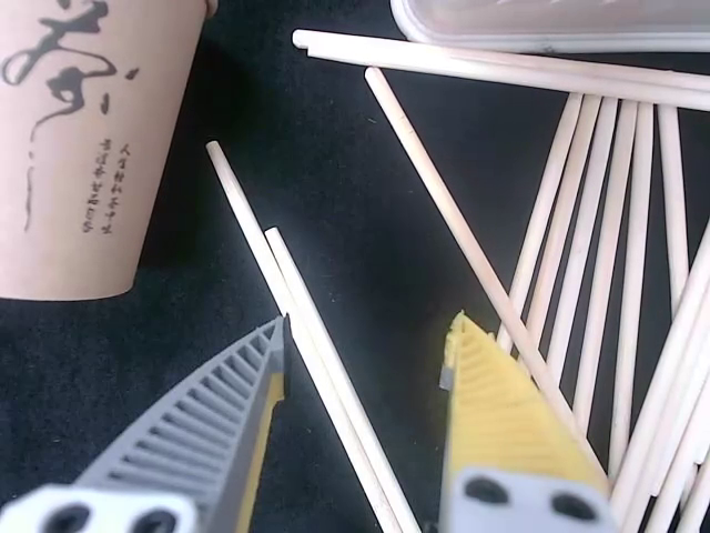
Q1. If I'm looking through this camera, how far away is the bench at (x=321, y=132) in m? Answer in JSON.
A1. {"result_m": 0.176}

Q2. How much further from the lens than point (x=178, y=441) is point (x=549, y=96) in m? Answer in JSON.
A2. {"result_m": 0.088}

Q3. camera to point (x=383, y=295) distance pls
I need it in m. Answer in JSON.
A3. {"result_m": 0.173}

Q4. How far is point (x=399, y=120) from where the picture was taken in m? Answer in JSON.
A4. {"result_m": 0.172}

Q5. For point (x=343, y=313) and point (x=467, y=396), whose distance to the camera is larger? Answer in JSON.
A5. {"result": "point (x=343, y=313)"}

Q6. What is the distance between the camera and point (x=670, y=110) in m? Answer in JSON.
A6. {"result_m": 0.171}

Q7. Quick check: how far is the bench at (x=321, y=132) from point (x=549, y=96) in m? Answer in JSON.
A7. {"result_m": 0.080}

